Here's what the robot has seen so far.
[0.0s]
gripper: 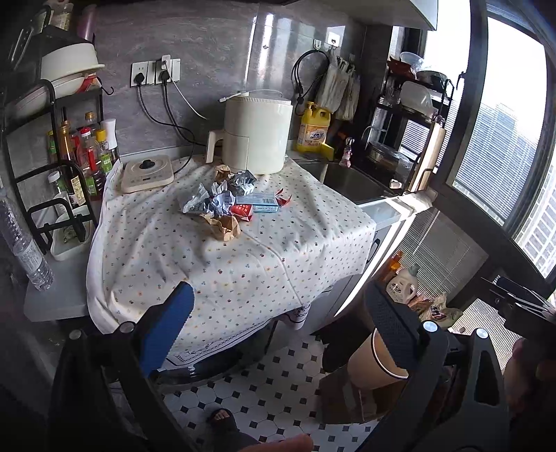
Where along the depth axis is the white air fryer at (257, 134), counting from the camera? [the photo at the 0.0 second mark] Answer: 59.1 centimetres
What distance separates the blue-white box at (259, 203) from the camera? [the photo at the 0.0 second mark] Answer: 51.6 centimetres
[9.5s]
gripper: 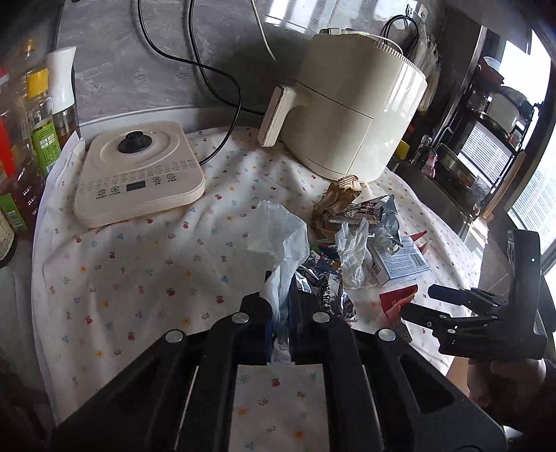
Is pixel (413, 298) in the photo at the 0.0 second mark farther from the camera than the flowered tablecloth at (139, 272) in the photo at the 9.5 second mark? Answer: Yes
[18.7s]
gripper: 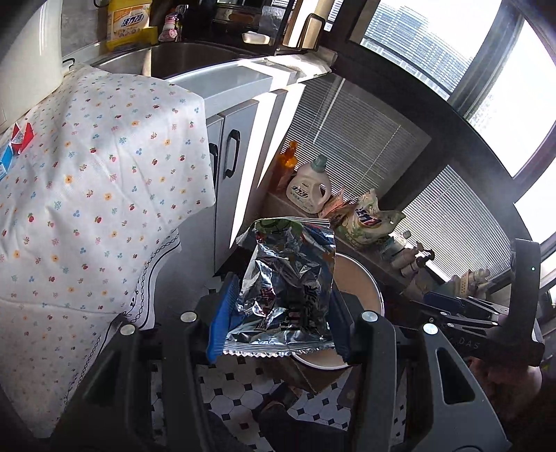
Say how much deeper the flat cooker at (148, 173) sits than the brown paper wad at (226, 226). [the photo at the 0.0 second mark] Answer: 13.5 centimetres
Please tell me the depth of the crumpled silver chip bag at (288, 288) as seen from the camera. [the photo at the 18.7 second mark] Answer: 10.1 centimetres
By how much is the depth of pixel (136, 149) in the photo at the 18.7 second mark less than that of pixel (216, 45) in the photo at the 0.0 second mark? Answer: 37.0 centimetres
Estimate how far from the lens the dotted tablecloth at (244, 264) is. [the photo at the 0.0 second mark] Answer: 38.8 centimetres
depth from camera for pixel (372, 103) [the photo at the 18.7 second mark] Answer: 56.0 centimetres
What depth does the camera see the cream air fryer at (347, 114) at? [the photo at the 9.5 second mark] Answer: 27.1 centimetres
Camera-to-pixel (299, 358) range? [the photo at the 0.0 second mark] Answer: 105.4 centimetres
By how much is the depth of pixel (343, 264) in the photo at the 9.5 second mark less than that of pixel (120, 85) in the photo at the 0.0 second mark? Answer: 24.7 centimetres
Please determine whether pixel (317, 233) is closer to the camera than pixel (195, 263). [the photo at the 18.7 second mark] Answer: Yes
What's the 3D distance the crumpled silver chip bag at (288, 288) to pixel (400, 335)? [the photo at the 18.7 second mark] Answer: 5.7 centimetres
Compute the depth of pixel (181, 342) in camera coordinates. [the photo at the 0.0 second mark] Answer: 36.9 centimetres
